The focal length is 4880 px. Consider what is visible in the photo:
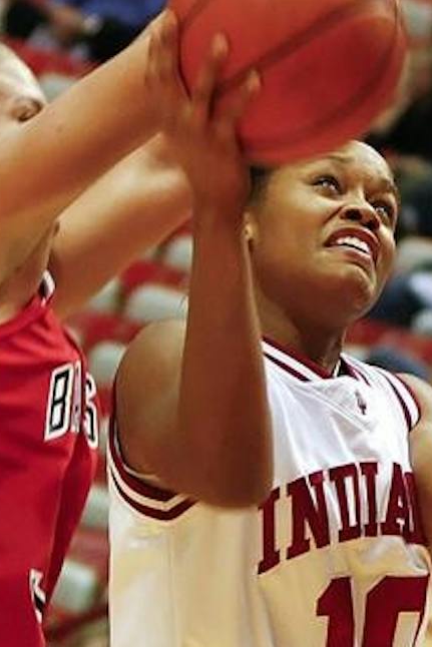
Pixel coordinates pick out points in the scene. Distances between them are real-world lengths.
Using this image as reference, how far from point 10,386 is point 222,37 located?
1.34 m

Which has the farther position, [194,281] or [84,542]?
[84,542]

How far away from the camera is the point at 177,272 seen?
66.1ft

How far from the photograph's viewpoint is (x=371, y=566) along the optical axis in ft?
22.2

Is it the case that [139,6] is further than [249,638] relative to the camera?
Yes

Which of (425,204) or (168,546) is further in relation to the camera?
(425,204)

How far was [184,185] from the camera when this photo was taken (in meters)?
7.35

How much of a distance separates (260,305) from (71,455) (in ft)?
1.25

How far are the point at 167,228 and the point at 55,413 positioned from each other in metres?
0.89

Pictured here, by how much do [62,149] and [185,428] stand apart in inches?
15.9

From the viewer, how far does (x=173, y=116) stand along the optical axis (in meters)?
5.33

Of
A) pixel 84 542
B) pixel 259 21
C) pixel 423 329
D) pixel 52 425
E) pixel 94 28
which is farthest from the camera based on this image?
pixel 94 28

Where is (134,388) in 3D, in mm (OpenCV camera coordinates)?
(-106, 85, 6390)

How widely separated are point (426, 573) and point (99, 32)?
1751cm

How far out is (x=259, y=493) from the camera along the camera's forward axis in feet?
19.6

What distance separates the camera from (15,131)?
6.23m

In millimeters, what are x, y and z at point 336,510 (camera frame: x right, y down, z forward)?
(166, 257, 6713)

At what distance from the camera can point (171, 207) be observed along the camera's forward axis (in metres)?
7.40

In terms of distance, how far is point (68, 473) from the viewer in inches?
266

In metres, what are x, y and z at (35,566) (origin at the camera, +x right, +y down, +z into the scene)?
(-0.24, 0.33, 6.58)

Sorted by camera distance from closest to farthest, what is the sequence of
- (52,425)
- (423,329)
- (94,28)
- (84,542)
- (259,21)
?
(259,21) → (52,425) → (84,542) → (423,329) → (94,28)

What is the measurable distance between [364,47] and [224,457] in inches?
23.7

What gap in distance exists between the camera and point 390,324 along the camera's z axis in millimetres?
19458
